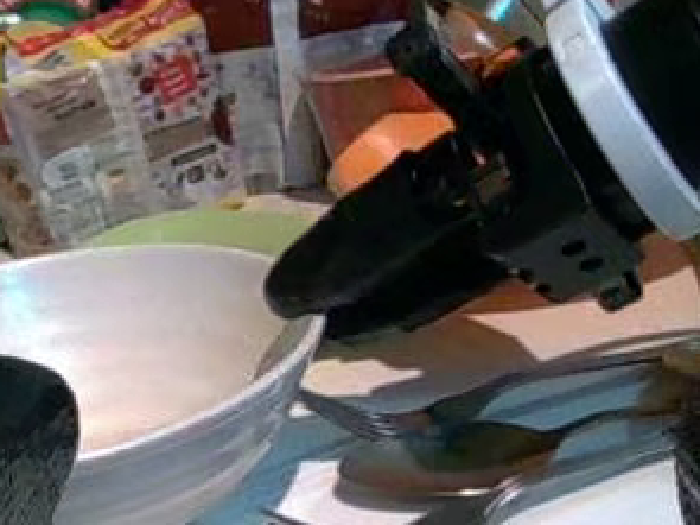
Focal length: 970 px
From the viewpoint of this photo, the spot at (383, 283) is 0.27 metres away.
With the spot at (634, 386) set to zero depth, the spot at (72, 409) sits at -0.22 metres.
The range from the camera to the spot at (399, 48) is 0.24 metres.
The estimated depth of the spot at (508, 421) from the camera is 0.31 metres.
